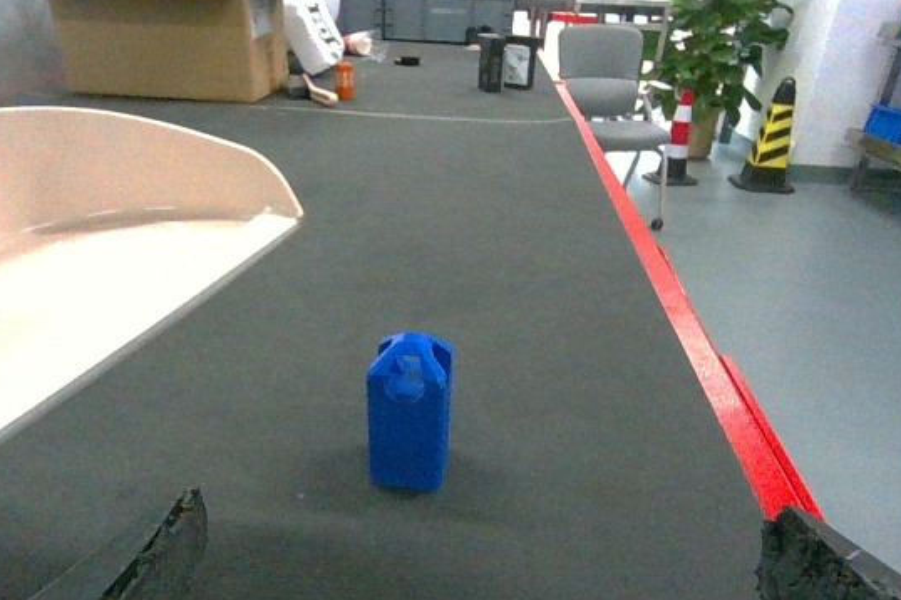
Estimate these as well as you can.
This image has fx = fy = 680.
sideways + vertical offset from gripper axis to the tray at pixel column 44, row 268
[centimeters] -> Move 20.2 centimeters to the left and 6.5 centimeters down.
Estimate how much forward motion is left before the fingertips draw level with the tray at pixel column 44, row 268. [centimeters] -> Approx. 23.3 centimeters.
